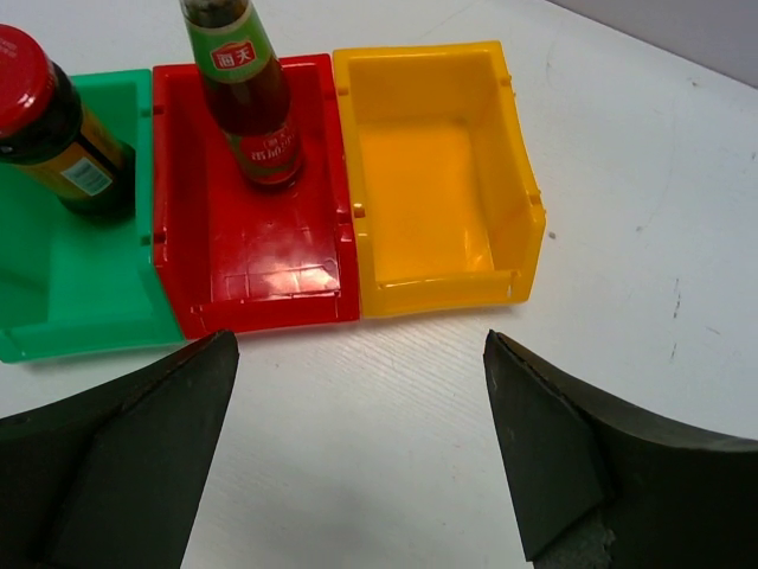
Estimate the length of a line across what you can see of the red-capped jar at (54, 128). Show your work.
Physical size ≈ 5.1 cm
Opposite edges: (14, 164), (82, 103)
Size in pixels = √((82 − 14)² + (164 − 103)²) = 91 px
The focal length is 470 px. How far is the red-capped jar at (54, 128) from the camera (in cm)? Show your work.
Distance = focal length × physical size / size in pixels = 470 × 5.1 / 91 = 26.3 cm
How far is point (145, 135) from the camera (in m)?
0.296
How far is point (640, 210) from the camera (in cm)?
38.1
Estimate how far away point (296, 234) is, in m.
0.362
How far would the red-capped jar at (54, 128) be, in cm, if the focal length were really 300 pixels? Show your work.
Distance = focal length × physical size / size in pixels = 300 × 5.1 / 91 = 16.8 cm
